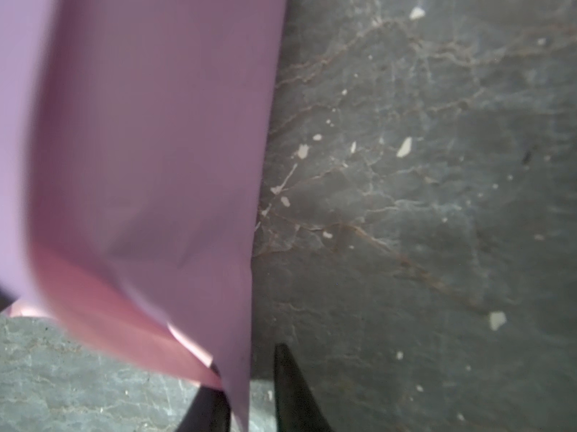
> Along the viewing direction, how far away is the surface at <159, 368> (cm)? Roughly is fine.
roughly 10 cm
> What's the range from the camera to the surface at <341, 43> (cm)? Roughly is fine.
roughly 10 cm
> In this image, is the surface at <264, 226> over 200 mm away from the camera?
no
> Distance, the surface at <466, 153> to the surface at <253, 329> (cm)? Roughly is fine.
roughly 10 cm
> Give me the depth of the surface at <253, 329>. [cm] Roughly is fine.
roughly 10 cm
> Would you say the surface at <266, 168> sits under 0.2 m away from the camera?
yes
